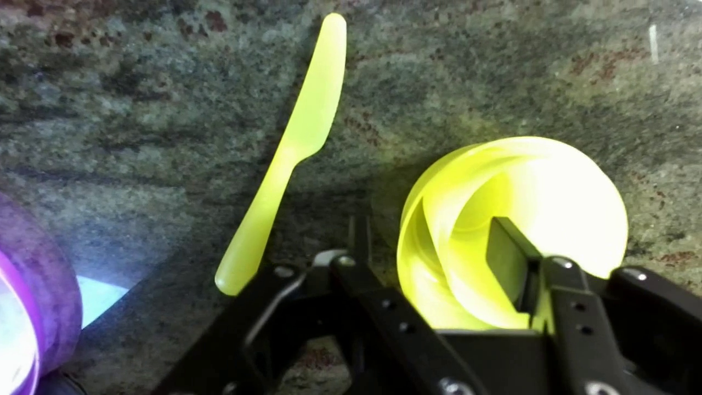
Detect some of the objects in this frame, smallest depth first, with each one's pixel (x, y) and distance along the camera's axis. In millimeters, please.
1. yellow plastic knife: [311, 118]; 225 mm
2. purple plastic cup: [39, 273]; 239 mm
3. purple plastic cup: [21, 330]; 243 mm

